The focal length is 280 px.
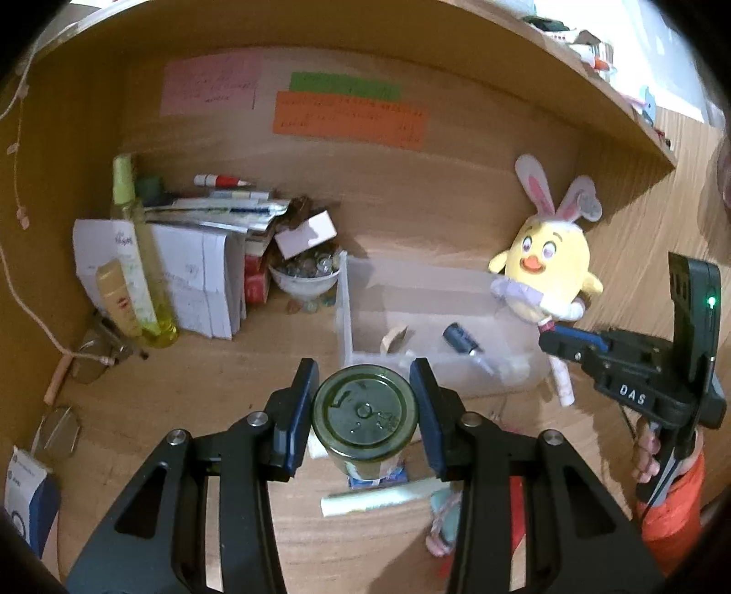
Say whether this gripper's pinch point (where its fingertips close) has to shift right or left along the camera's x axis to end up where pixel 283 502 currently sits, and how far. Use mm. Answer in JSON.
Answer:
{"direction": "left", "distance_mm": 65}

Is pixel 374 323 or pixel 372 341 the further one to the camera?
pixel 374 323

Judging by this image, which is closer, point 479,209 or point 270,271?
point 270,271

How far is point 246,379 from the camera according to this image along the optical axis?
0.265 m

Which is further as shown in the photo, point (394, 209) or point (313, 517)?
point (394, 209)

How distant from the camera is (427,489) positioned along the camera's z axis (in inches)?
7.37

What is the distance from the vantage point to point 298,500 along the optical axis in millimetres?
176

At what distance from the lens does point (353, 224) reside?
0.418 meters

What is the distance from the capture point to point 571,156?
37.3 cm

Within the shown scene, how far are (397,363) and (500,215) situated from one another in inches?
14.25

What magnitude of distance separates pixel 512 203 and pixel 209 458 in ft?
1.710

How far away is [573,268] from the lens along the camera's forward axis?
1.109 feet

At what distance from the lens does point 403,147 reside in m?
0.357

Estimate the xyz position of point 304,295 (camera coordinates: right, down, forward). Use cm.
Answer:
(-7.9, 0.0, 36.2)

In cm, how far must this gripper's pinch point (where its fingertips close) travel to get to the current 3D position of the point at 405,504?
15.3

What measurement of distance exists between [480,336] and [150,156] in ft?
1.841

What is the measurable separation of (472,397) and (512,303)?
0.175 m

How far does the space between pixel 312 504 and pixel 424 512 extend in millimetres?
93

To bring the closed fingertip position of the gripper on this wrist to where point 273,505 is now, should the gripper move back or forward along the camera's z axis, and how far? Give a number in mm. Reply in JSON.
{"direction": "forward", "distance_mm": 38}

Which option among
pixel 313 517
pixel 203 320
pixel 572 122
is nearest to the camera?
pixel 313 517

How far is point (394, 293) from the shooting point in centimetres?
38.0

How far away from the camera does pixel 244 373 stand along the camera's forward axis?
0.887ft

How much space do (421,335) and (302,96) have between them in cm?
35.9

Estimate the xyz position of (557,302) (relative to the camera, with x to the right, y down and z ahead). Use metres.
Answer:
(0.279, 0.011, 0.339)

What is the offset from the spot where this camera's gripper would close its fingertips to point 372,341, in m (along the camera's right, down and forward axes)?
(0.009, 0.022, 0.213)

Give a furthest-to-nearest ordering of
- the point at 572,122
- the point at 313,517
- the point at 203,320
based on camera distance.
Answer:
the point at 572,122, the point at 203,320, the point at 313,517

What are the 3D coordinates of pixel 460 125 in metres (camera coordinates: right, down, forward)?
(0.141, -0.251, 0.343)
